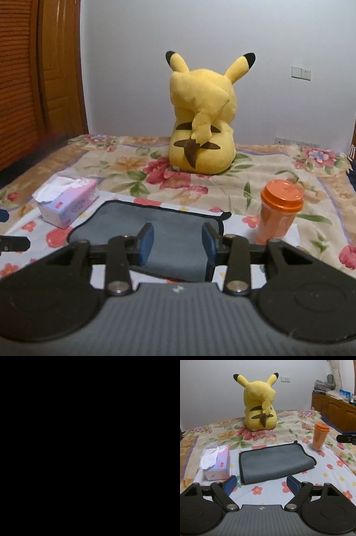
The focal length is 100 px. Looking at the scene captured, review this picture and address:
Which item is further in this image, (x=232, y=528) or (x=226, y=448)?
(x=226, y=448)

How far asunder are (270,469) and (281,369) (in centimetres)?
167.2

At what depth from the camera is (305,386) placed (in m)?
1.530

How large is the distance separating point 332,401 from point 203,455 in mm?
1726

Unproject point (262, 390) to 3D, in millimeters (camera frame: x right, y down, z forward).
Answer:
(-30, -355, 545)

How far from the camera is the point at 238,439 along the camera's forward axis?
60.4 cm

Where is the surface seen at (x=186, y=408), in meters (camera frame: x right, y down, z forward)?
(-1.326, -0.691, 1.160)

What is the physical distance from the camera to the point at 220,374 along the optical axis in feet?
3.562

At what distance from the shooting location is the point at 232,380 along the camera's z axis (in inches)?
47.29

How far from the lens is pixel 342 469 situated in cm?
36.1

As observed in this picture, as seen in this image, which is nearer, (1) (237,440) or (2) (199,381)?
(1) (237,440)

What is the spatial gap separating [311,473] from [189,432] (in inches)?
36.12

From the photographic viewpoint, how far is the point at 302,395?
5.345 ft

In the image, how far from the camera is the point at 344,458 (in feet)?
1.478

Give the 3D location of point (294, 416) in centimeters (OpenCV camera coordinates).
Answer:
(26.0, -30.5, 92.3)

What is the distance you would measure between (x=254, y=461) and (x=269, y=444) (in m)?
0.195

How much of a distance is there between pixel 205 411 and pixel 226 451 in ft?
4.601

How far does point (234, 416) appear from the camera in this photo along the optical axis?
5.028 ft

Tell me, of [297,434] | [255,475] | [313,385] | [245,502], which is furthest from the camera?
[313,385]

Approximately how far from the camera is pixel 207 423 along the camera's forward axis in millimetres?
1449

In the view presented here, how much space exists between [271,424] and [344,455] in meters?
0.516

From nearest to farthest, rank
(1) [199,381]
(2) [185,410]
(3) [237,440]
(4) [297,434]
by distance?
(3) [237,440] < (4) [297,434] < (1) [199,381] < (2) [185,410]

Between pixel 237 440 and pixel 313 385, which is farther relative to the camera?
pixel 313 385
